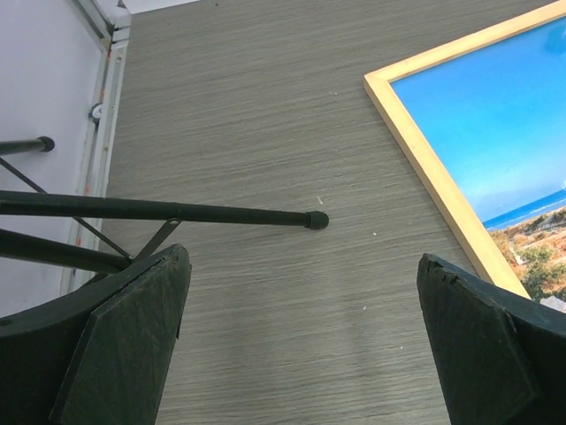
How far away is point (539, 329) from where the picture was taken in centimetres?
7.1

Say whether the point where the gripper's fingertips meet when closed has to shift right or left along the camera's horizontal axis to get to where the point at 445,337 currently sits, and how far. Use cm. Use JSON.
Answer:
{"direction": "right", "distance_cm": 4.2}

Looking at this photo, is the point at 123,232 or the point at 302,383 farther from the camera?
the point at 123,232

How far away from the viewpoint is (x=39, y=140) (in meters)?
0.458

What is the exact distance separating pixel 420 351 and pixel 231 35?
466mm

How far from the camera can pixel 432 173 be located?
37.4 centimetres

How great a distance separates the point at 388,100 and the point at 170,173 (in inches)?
10.42

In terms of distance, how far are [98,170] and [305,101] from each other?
265mm

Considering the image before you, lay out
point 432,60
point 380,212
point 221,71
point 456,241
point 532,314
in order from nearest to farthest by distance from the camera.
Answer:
1. point 532,314
2. point 456,241
3. point 380,212
4. point 432,60
5. point 221,71

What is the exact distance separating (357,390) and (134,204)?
8.97 inches

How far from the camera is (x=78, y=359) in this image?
0.080m

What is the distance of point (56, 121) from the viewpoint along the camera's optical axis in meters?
0.506

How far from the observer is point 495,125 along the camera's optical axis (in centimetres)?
39.0

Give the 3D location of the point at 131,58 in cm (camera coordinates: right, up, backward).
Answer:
(-21.4, 21.8, -55.8)

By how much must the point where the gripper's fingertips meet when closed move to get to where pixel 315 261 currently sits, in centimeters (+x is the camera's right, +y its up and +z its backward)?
(2.4, -2.9, -22.1)

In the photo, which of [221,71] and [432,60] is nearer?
[432,60]

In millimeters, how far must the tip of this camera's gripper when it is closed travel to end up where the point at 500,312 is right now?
78

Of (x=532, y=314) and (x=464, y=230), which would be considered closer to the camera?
(x=532, y=314)

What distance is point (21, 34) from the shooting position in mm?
473

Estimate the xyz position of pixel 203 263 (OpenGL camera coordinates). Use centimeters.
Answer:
(-7.9, -5.1, -39.3)

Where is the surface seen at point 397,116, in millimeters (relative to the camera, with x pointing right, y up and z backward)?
(127, 107, -415)

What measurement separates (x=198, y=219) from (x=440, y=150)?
26.2cm

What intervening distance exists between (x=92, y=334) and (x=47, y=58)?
1.789ft

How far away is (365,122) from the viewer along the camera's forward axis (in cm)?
43.0

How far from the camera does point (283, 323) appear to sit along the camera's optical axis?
13.79 inches

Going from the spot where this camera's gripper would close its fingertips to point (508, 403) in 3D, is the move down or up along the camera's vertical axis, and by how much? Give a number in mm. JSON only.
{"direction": "down", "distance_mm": 23}

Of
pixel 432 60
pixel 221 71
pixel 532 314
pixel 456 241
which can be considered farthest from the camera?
pixel 221 71
